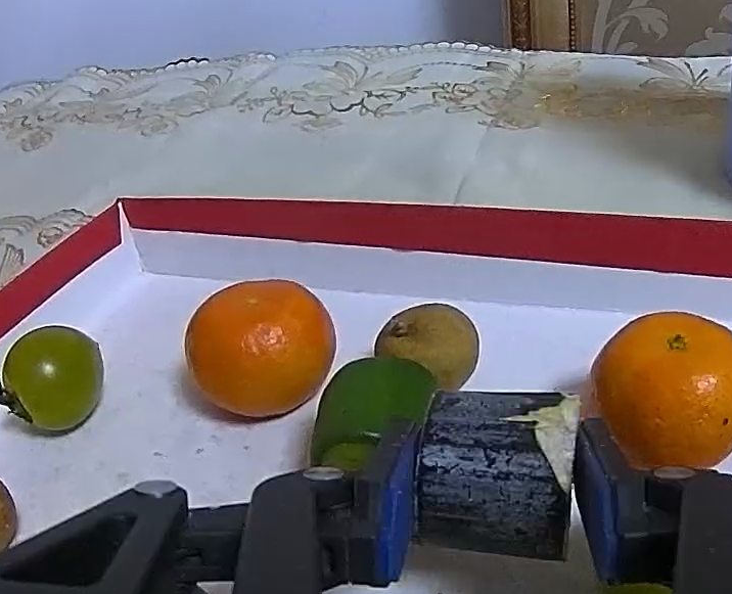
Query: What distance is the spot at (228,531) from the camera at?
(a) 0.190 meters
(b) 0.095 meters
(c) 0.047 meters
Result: b
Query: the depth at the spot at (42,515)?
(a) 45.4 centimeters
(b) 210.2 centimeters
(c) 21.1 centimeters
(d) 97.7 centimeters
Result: c
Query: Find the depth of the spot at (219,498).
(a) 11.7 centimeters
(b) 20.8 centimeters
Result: b
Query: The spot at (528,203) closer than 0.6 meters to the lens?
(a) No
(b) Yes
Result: b
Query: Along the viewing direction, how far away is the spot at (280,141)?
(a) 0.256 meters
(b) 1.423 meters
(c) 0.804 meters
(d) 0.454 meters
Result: d
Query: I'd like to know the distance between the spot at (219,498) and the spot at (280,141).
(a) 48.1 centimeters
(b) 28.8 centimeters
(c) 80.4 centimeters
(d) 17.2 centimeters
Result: b
